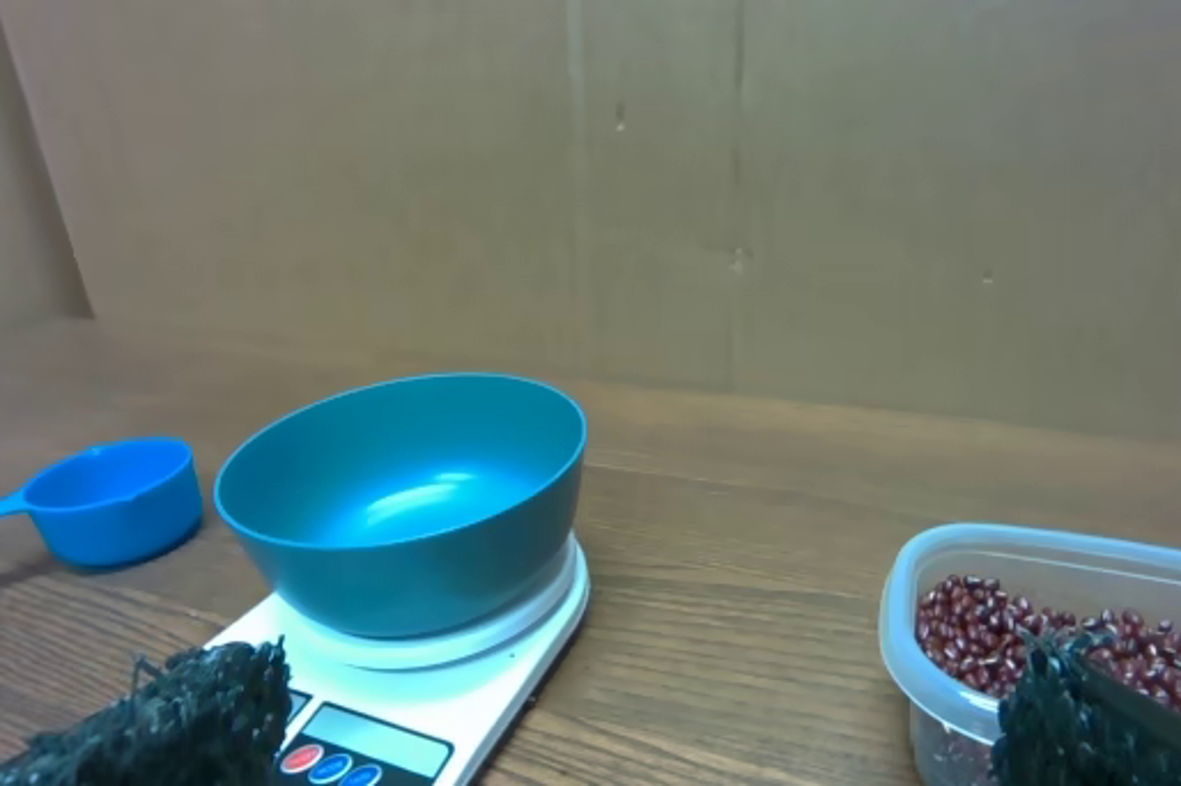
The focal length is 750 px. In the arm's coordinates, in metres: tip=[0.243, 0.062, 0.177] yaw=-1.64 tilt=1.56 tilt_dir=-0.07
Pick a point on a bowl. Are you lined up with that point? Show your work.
Bowl: pixel (405, 497)
Spot straight below the gripper: below the picture
Offset right in the picture ≈ -0.145 m
Offset up in the picture ≈ 0.289 m
Picture right, in the arm's axes = (cos(yaw), sin(yaw)) = (cos(-1.64), sin(-1.64)) = (-0.069, -0.998)
Picture up, in the arm's axes = (-sin(yaw), cos(yaw)) = (0.998, -0.069)
Move = offset right × picture right + offset up × picture up = -0.145 × (-0.069, -0.998) + 0.289 × (0.998, -0.069) = (0.298, 0.125) m
Goal = tip + move = (0.243, 0.062) + (0.298, 0.125) = (0.541, 0.187) m
Length of the move = √(0.298² + 0.125²) = 0.323 m
Lined up (within 0.02 m)? 0.323 ≥ 0.02, so no
